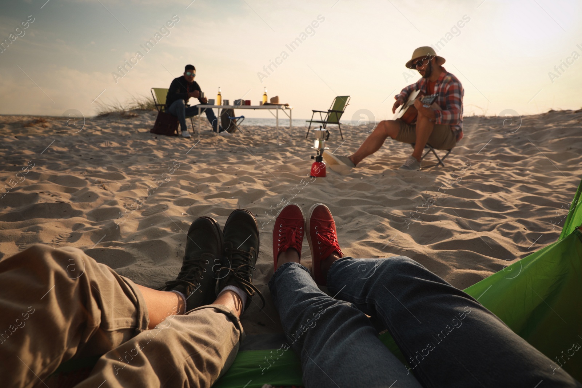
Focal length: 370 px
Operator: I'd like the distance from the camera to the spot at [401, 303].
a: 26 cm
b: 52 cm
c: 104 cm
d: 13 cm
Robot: c
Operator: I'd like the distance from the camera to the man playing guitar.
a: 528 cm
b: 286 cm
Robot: b
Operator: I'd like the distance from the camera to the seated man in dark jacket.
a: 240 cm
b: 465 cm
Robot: b
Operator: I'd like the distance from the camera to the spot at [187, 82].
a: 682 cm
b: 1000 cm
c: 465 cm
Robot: c
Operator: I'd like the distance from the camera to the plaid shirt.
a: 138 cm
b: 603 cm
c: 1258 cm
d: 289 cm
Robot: d
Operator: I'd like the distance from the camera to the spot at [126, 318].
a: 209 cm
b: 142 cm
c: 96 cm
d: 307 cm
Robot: c
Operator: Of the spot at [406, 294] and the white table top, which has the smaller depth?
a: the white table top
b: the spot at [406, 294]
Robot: b
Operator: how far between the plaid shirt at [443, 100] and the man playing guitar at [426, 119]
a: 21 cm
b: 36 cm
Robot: a
